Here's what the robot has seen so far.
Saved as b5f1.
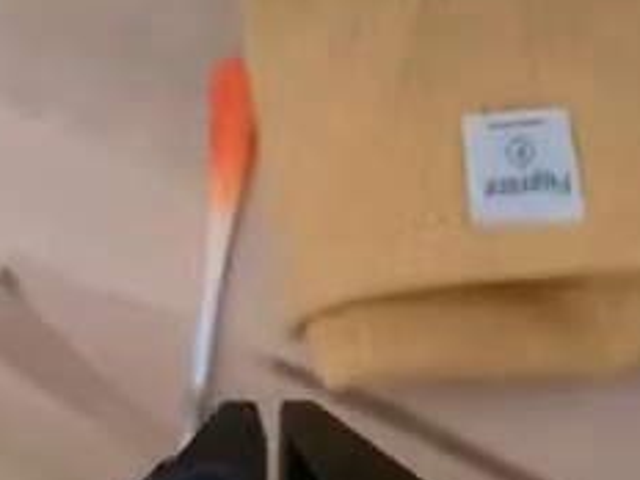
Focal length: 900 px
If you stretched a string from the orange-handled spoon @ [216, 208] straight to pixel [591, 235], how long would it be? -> approx. 4.2 inches
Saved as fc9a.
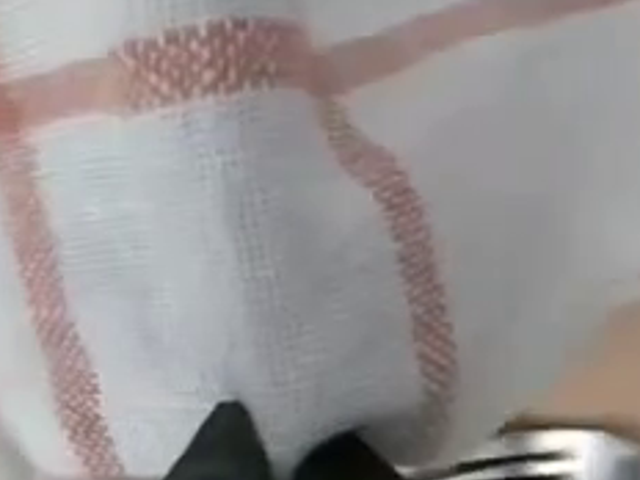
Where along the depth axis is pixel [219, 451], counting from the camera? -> approx. 3.3 inches
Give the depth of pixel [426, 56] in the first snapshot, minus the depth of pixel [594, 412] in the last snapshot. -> 2.5 inches
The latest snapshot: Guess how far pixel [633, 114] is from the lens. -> approx. 6.7 inches
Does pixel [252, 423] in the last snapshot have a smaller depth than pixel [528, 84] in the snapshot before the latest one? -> yes
